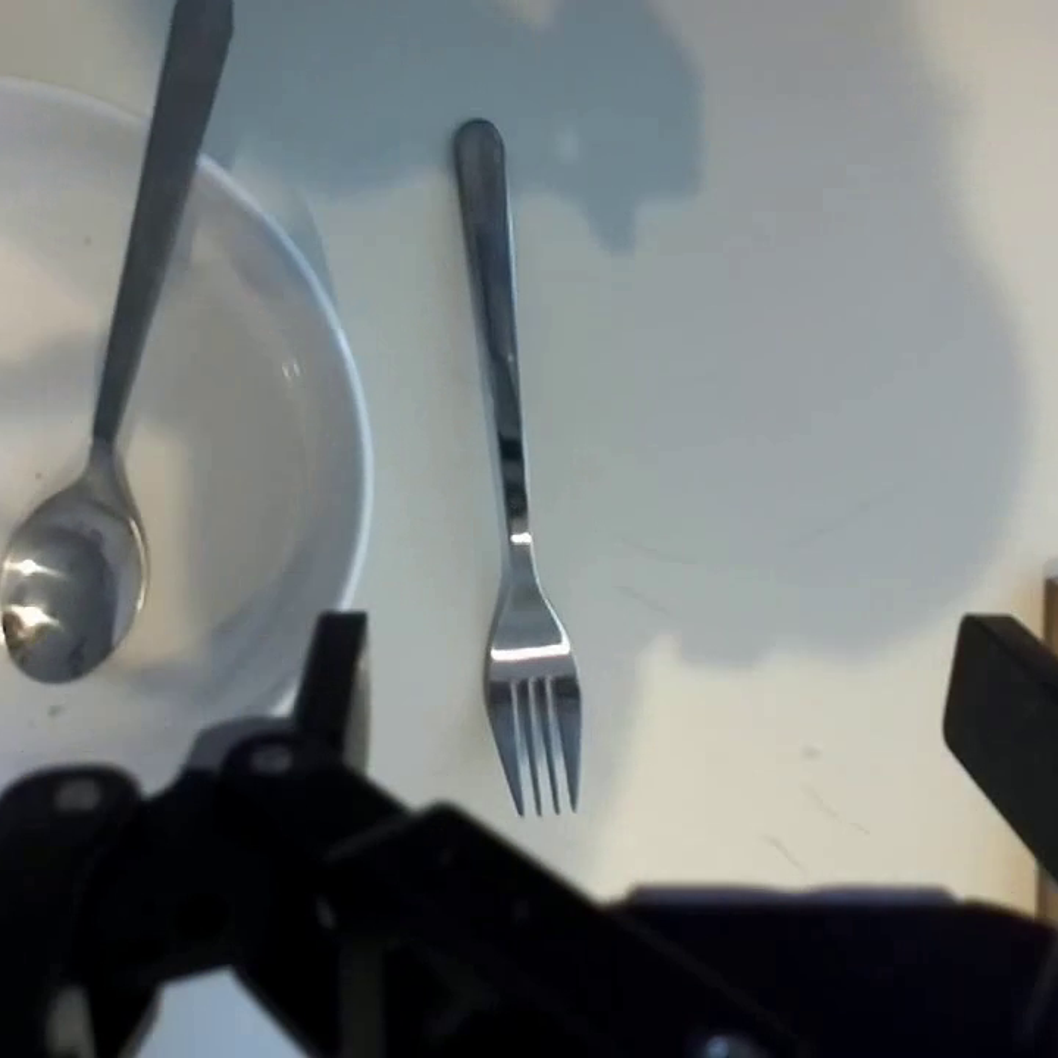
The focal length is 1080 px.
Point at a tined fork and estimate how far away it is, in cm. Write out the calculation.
Pixel: (515, 469)
Opposite edges: (453, 134), (549, 813)
Apparent size = √((549 - 453)² + (813 - 134)²) = 686 px
Actual size ≈ 19.7 cm
Distance = focal length × actual size / apparent size = 1080 × 19.7 / 686 = 31.0 cm
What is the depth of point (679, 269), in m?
0.299
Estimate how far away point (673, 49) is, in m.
0.288
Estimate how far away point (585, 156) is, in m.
0.293
